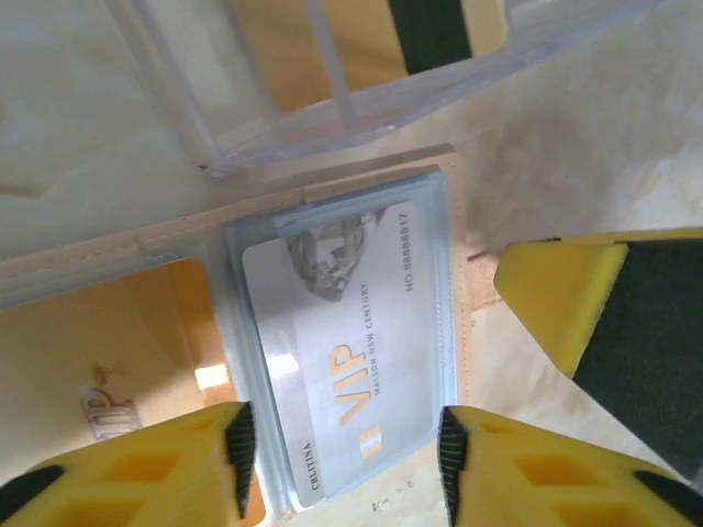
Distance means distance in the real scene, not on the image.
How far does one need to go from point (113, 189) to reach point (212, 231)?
24mm

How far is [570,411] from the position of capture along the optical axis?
232 millimetres

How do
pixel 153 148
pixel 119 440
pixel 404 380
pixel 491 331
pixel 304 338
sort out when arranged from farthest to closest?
1. pixel 491 331
2. pixel 404 380
3. pixel 304 338
4. pixel 153 148
5. pixel 119 440

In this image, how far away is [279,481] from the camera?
5.33 inches

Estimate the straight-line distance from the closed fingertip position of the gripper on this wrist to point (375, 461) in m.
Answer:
0.077

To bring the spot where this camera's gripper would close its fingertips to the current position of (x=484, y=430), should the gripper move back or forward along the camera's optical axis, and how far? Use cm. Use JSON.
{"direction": "back", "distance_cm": 1.8}

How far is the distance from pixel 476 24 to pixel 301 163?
5.8 cm

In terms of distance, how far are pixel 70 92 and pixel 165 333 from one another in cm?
5.7

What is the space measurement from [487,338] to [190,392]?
0.119 m

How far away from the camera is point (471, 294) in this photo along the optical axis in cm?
16.7

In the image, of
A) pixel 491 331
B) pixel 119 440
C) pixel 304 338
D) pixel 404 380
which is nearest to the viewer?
pixel 119 440

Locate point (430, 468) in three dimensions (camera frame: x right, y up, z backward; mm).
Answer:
(36, -84, -179)

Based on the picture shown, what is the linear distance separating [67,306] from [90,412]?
0.028m

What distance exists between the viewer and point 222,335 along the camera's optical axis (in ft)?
0.381

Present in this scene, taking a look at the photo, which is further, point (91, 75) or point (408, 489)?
point (408, 489)

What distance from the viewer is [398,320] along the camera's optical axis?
0.489ft

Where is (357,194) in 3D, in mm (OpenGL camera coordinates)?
(4, 21, -129)

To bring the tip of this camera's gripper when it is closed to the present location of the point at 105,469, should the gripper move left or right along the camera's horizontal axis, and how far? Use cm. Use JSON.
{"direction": "left", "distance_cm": 3.7}

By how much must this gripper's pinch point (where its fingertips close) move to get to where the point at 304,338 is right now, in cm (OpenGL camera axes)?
(-1.3, 1.3, -3.7)

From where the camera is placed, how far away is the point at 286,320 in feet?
0.413

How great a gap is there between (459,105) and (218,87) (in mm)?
79

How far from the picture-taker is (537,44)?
0.501 feet

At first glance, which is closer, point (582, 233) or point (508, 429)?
point (508, 429)

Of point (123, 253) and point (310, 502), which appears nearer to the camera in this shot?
point (123, 253)

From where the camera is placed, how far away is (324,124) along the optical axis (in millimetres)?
117

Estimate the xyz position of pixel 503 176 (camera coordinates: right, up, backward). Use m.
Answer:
(0.059, 0.034, -0.160)

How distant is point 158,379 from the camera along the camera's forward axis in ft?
0.360
